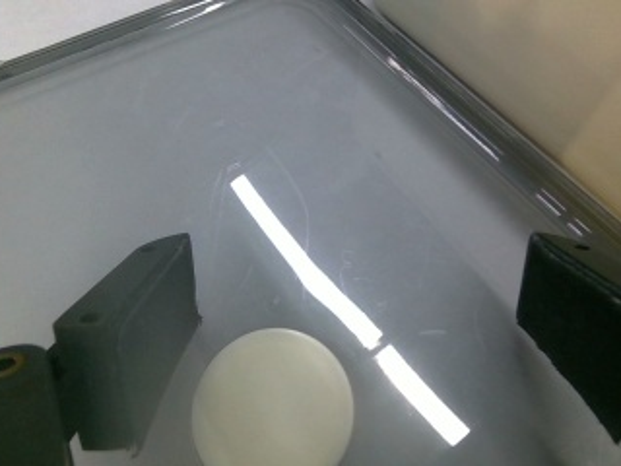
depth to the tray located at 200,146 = 13.5 centimetres
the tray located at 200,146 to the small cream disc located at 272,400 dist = 8.2 centimetres
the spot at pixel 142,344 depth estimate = 6.4 centimetres
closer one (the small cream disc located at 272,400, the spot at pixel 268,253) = The small cream disc located at 272,400
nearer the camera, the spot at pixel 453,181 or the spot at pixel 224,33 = The spot at pixel 453,181
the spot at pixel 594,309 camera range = 6.8 centimetres
